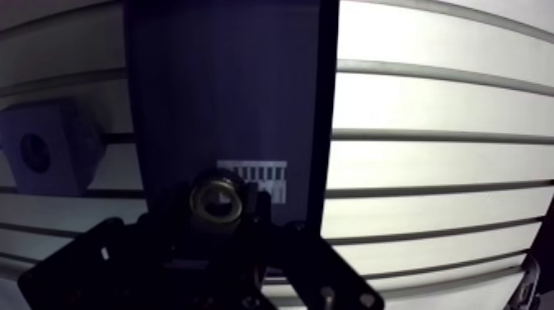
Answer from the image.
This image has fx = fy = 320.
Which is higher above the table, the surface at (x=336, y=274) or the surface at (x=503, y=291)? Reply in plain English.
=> It's the surface at (x=336, y=274).
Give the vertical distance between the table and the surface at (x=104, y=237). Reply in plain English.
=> It's 4.4 in up.
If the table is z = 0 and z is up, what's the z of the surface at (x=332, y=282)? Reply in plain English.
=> Its height is 5.4 in.
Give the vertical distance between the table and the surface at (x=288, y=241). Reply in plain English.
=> Its height is 4.4 in.
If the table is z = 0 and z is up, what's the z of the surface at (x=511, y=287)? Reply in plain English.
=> It's 0.7 in up.
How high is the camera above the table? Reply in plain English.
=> It's 8.1 in up.
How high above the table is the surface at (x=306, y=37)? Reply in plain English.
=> It's 0.0 in up.
